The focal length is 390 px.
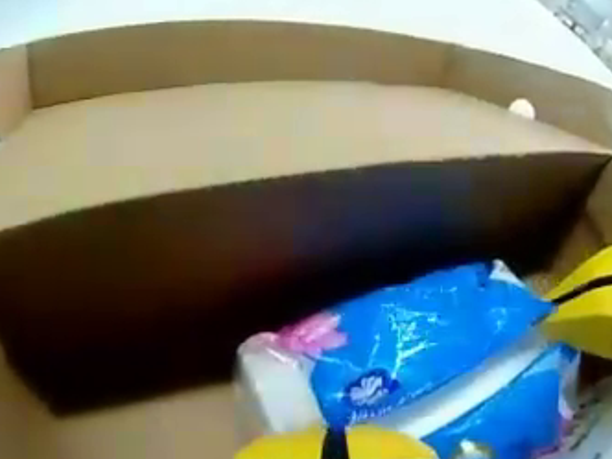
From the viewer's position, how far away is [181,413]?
133 mm

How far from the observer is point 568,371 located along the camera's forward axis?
124 mm

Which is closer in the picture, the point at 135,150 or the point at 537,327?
the point at 135,150

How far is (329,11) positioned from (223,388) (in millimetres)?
342

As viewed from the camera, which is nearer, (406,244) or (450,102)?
(406,244)

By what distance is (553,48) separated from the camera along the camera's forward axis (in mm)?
523

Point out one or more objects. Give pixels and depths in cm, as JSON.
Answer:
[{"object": "tissue pack", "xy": [423, 354], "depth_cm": 12.1}]

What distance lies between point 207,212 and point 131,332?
56 millimetres

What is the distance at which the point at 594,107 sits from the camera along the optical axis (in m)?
0.180

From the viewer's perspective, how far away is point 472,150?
122 mm

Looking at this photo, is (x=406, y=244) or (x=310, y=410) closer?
(x=310, y=410)

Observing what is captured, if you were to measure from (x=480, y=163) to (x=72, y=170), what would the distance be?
0.127m

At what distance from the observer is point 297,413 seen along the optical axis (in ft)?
0.362

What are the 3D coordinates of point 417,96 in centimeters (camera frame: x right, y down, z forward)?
(6.8, -8.4, 22.6)

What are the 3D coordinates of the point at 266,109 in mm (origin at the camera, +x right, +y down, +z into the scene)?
(-17, -50, 156)

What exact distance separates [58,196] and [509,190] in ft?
0.518

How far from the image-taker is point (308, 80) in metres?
0.242

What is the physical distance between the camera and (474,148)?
124 mm
